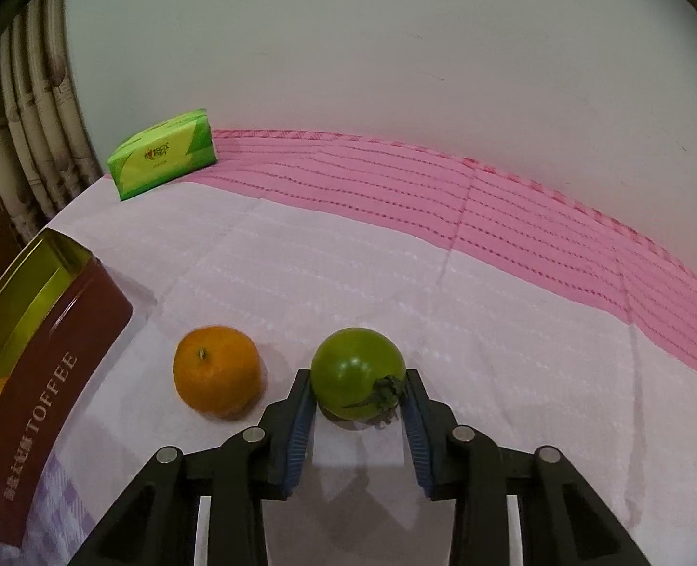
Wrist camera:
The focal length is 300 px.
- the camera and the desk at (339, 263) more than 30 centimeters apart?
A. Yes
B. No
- B
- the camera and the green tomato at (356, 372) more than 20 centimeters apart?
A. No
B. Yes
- A
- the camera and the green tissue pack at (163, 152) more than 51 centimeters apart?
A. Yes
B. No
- B
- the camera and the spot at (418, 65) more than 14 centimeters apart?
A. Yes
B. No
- A
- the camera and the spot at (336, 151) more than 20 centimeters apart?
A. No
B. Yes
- B
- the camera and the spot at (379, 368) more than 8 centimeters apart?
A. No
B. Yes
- B
